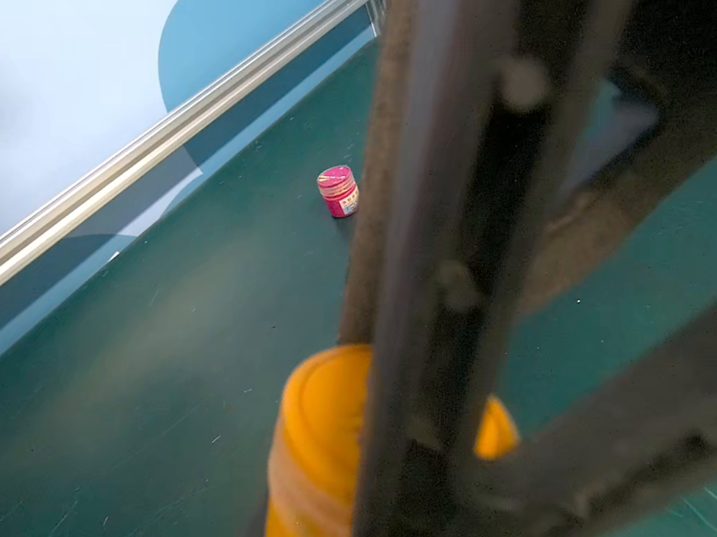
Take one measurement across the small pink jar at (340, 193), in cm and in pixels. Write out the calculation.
Physical span ≈ 4.2 cm
Endpoints: (329, 168), (350, 214)
Span in pixels = √((350 − 329)² + (214 − 168)²) = 51 px
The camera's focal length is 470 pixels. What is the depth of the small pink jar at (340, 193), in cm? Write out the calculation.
Depth = focal length × physical span / span in pixels = 470 × 4.2 / 51 = 38.7 cm
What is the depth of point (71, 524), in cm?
28.1
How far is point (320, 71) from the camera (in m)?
0.676
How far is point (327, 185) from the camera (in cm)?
41.2
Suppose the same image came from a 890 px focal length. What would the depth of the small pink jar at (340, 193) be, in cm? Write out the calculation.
Depth = focal length × physical span / span in pixels = 890 × 4.2 / 51 = 73.3 cm
